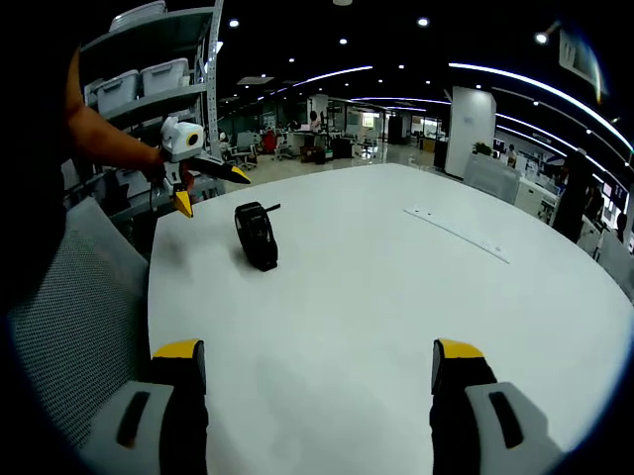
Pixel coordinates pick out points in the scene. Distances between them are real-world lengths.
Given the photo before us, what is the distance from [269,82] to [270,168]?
292.8cm

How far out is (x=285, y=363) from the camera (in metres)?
0.18

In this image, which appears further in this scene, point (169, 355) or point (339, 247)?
point (339, 247)

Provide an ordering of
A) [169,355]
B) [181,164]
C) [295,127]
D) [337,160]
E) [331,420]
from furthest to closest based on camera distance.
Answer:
[295,127] → [337,160] → [181,164] → [331,420] → [169,355]

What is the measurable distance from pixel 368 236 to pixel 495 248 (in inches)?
11.99

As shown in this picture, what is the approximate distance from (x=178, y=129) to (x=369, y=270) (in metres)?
0.40

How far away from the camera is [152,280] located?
0.27m

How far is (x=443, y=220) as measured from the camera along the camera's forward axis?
1.499ft

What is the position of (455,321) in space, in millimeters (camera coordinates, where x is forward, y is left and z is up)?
(212, -171, -96)

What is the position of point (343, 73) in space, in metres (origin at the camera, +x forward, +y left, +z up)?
(4.119, -0.608, 4.526)

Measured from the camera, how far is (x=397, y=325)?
21.9 cm

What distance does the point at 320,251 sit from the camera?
0.35 metres

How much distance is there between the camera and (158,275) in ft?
0.93

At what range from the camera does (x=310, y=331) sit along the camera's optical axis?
0.22 metres

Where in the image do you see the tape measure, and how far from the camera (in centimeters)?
[256,235], 29.0 centimeters

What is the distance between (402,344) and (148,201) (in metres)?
1.16

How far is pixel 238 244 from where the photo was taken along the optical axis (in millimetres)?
367

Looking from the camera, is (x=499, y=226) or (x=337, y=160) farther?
(x=337, y=160)
